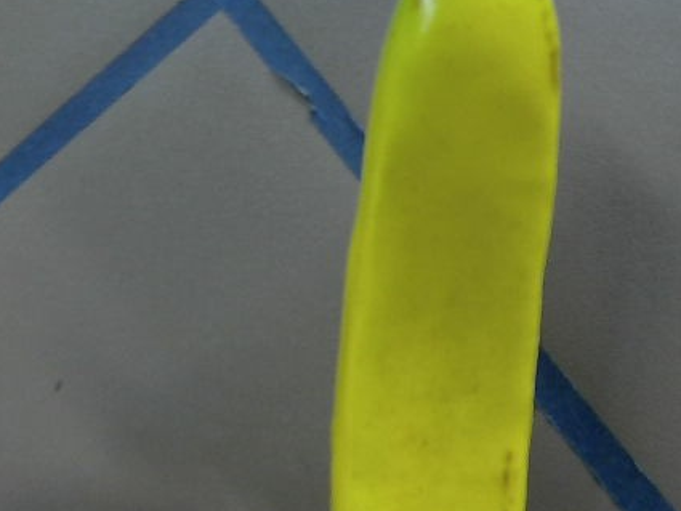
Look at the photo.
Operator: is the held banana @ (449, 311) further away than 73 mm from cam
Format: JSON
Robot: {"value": true}
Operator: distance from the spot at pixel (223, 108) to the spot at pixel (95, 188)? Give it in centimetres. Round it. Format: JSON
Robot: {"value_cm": 5}
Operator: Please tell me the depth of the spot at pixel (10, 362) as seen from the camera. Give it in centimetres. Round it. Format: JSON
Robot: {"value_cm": 22}
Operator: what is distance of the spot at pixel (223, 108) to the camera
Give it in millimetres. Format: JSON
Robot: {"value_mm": 214}
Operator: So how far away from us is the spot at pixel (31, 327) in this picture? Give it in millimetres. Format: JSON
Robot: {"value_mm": 223}
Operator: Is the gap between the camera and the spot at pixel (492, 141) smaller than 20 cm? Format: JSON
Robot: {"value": true}
